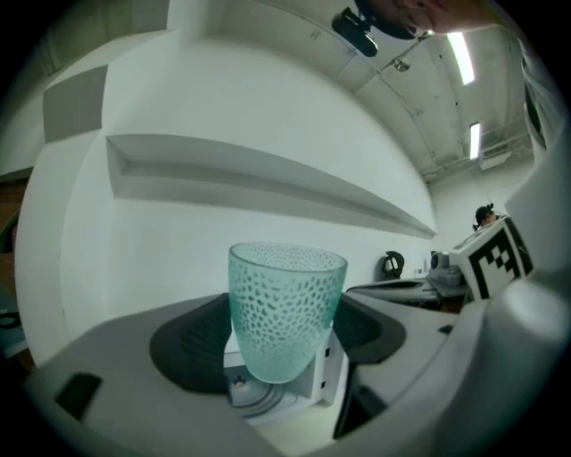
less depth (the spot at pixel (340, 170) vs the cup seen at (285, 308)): cup seen at (285, 308)
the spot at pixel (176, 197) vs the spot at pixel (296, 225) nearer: spot at pixel (176, 197)
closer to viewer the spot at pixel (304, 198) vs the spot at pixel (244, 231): spot at pixel (244, 231)
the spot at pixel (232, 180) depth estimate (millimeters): 493
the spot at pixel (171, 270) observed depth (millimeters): 347
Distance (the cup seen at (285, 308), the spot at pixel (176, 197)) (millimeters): 528
